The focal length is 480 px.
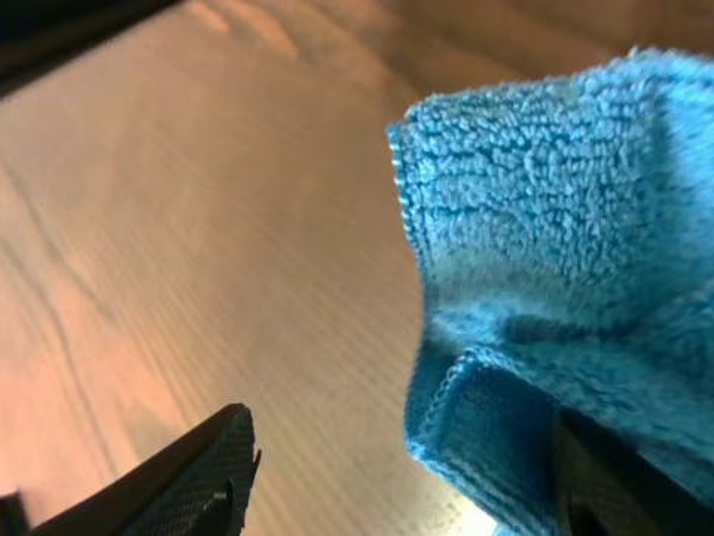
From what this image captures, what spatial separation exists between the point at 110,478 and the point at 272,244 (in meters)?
0.198

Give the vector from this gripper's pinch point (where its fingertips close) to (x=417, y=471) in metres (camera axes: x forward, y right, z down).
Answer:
(0.060, 0.011, 0.031)

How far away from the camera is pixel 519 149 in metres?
0.080

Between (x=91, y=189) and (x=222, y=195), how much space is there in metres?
0.162

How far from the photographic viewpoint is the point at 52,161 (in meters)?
0.406

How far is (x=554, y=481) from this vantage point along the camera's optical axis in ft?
0.293

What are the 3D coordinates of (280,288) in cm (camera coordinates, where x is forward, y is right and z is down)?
(20.6, -3.1, 0.8)

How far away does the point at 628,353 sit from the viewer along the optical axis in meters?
0.091

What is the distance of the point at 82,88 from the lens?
1.223 ft

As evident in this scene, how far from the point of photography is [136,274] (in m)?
0.294

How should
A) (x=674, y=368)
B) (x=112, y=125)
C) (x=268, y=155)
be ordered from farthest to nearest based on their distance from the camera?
(x=112, y=125) > (x=268, y=155) > (x=674, y=368)

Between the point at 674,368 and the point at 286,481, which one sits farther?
the point at 286,481

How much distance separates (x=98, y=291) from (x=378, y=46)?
0.824 ft

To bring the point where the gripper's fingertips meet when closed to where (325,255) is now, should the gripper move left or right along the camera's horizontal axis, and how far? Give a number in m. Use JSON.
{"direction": "left", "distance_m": 0.020}

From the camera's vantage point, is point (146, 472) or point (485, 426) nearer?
point (146, 472)

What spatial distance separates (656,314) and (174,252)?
23.6 cm

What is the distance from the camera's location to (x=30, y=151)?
0.448 meters

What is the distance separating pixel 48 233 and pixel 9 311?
4.33 inches

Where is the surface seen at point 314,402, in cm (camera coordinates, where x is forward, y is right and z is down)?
(18.7, -1.6, 5.2)

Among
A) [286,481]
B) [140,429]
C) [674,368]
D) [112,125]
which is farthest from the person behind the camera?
[112,125]

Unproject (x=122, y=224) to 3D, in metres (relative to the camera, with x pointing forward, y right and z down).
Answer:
(0.311, -0.144, -0.027)

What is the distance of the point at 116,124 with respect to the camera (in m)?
0.327

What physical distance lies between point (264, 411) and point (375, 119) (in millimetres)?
127

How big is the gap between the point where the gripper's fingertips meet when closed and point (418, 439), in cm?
0.5

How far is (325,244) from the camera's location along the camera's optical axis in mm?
189

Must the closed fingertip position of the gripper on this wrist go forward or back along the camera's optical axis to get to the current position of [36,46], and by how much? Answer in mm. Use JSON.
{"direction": "back", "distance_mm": 22}
